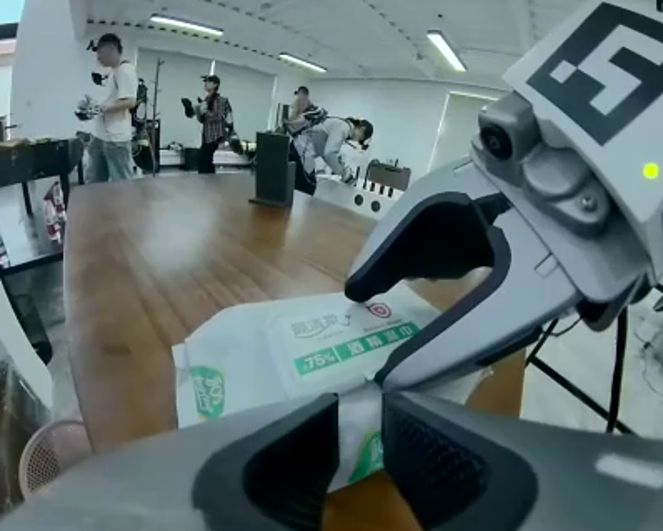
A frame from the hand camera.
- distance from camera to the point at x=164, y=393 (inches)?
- 5.5 inches
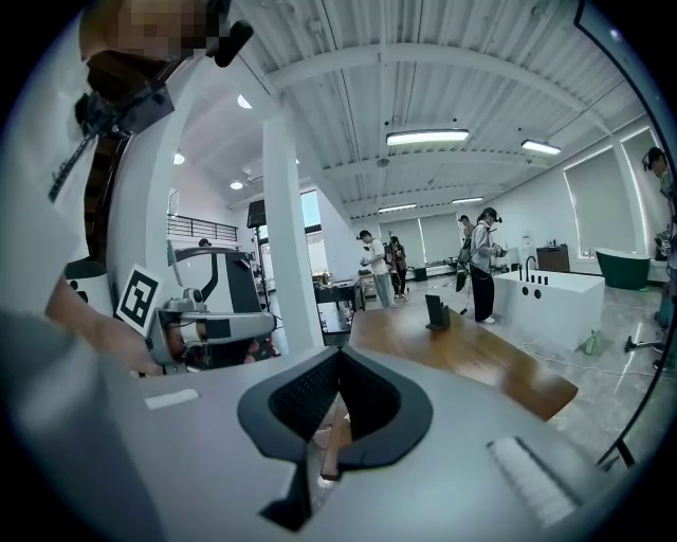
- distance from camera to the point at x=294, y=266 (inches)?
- 46.0 inches
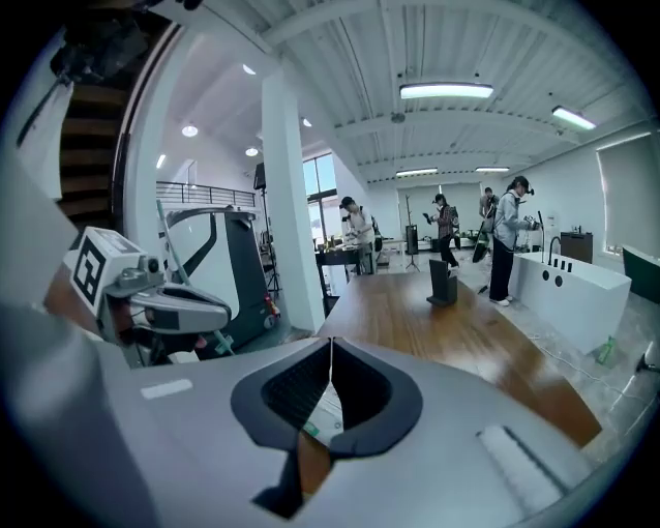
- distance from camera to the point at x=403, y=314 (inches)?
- 19.2 inches
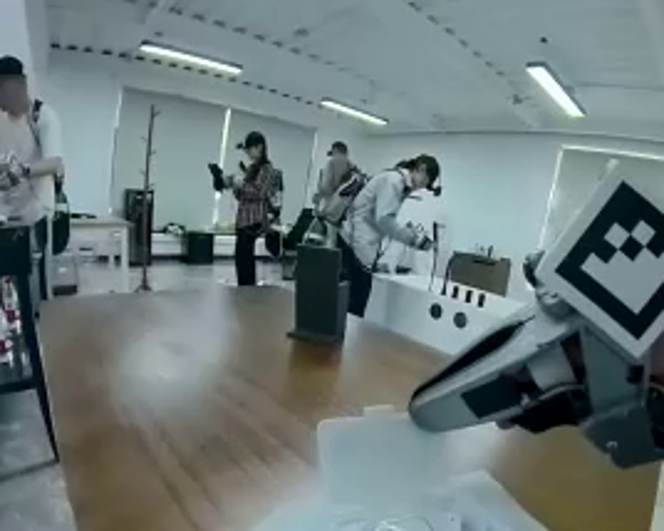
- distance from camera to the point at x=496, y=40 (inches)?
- 123.8 inches
